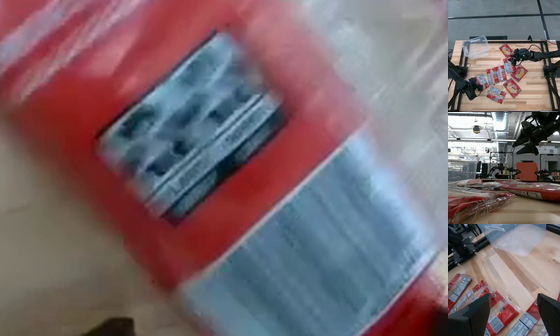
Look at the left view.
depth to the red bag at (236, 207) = 9 centimeters.
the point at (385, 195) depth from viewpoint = 10 centimeters.
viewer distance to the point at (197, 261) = 9 centimeters.
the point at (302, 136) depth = 10 centimeters.
